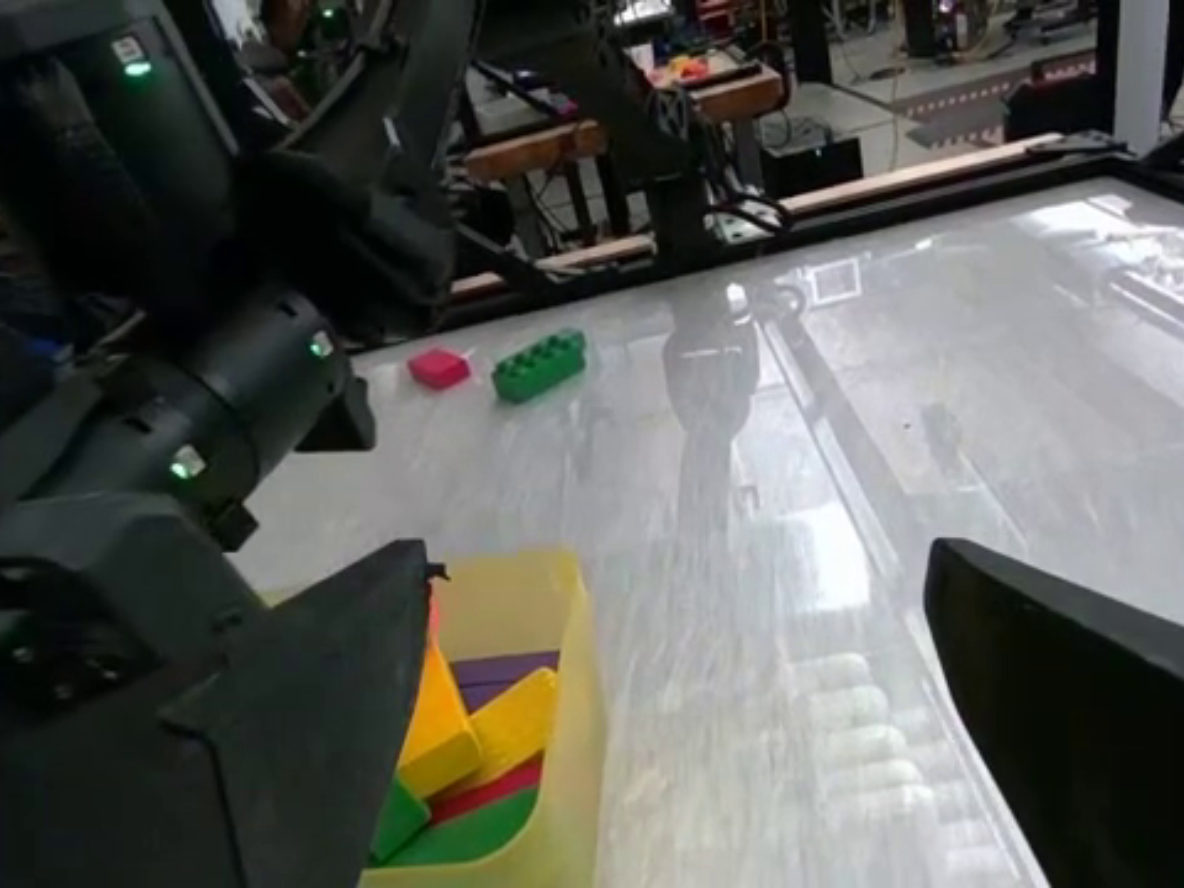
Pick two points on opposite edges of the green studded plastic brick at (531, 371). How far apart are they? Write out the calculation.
Physical size ≈ 7.5 cm
Endpoints: (496, 389), (584, 345)
Apparent size = √((584 − 496)² + (389 − 345)²) = 98 px
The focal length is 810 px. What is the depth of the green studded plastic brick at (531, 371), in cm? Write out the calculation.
Depth = focal length × physical size ÷ apparent size = 810 × 7.5 ÷ 98 = 62.0 cm
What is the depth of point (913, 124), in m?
3.486
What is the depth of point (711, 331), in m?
0.622
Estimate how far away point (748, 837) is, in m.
0.260
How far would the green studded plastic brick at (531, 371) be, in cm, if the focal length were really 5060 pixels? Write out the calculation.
Depth = focal length × physical size ÷ apparent size = 5060 × 7.5 ÷ 98 = 387.2 cm
